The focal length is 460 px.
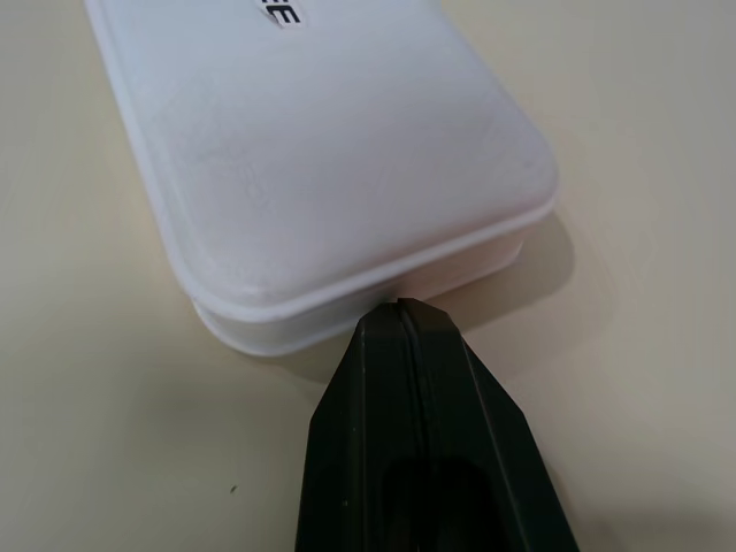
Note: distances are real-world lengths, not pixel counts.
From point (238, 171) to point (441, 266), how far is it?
0.04 metres

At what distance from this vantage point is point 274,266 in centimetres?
7.6

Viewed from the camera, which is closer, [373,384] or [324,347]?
[373,384]

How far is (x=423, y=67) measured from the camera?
0.330ft

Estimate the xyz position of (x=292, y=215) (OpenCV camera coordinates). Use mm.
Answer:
(-12, -11, 80)

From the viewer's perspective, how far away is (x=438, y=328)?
0.07 m

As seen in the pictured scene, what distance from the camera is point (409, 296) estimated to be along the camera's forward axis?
9.1 cm

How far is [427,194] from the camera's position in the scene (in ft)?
0.27

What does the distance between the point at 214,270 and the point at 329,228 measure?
2.1 cm

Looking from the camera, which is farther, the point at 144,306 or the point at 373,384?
the point at 144,306

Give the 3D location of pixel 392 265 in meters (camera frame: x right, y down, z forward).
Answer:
(0.005, -0.002, 0.080)

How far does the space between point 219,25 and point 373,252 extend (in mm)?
67

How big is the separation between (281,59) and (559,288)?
84 millimetres

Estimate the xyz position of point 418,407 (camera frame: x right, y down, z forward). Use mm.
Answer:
(8, 18, 61)

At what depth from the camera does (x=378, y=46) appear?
4.06 inches

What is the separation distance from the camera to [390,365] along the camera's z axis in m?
0.07

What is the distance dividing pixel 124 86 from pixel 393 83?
5.6 cm

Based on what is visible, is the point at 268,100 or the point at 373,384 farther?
the point at 268,100

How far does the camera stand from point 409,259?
0.08m

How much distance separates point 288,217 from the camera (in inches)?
3.14
